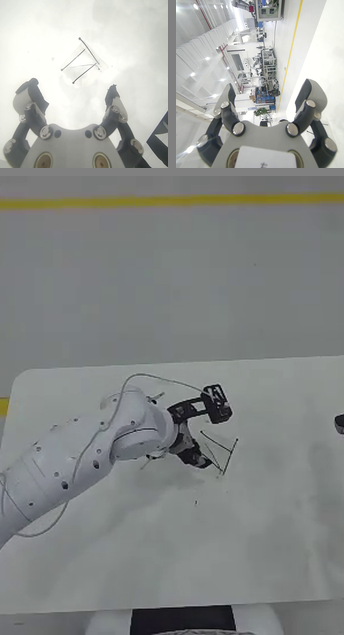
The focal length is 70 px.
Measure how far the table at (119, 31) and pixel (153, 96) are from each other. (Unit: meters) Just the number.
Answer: 0.226
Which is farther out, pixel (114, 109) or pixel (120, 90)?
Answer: pixel (120, 90)
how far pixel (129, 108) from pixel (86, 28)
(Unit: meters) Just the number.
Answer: 0.289
